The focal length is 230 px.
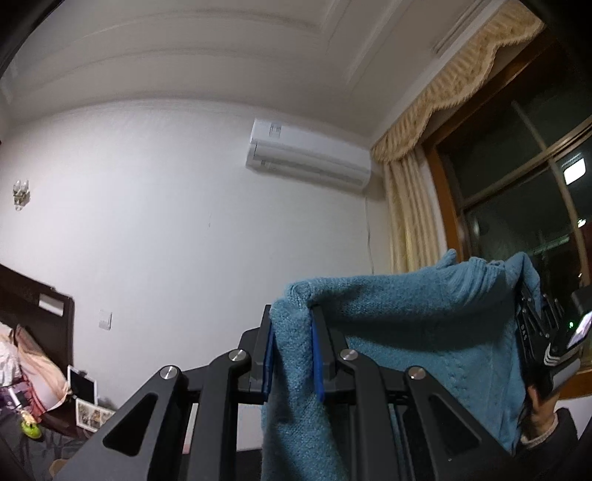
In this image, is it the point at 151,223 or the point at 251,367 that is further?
the point at 151,223

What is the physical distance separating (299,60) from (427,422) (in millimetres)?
1739

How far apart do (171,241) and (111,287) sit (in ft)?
1.47

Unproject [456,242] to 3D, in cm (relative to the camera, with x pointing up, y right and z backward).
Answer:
(6.0, 102.2, -113.8)

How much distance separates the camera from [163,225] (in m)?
1.14

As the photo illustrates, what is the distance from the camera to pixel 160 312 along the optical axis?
1005 millimetres

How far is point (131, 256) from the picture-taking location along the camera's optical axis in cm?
103.7

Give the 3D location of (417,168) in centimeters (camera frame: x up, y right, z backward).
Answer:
(60.9, 93.0, -140.5)

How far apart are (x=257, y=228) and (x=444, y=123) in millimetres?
1505

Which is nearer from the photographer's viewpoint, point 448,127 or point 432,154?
point 448,127

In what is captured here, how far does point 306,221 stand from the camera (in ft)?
4.62

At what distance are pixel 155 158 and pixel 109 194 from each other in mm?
401

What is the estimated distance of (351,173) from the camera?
1.47 m

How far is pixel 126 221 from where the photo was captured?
1.08 metres

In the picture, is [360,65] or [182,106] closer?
[360,65]

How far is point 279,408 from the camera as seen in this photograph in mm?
78

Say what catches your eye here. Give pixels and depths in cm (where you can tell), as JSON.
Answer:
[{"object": "bed", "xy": [22, 448]}, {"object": "blue sweater", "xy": [425, 333], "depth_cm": 12.7}]

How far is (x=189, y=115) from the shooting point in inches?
56.14
